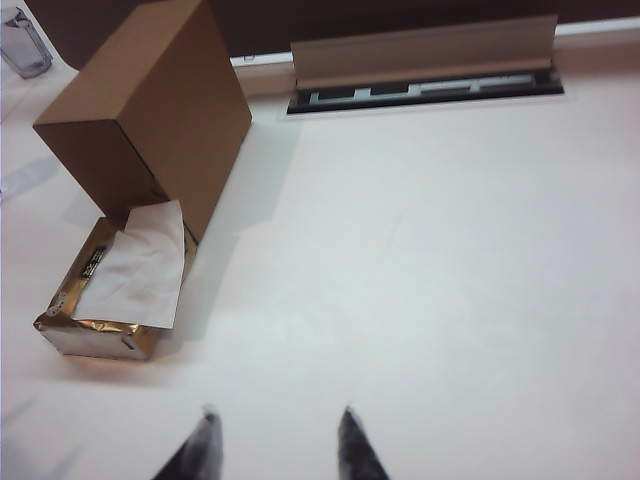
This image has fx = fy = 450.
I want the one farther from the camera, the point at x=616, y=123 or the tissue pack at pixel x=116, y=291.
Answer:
point at x=616, y=123
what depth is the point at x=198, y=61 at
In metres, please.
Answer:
0.519
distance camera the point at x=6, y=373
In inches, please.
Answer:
17.9
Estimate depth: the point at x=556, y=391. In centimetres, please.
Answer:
36.1
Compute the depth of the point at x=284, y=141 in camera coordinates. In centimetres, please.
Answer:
62.6
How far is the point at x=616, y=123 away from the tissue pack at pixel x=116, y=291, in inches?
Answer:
23.0
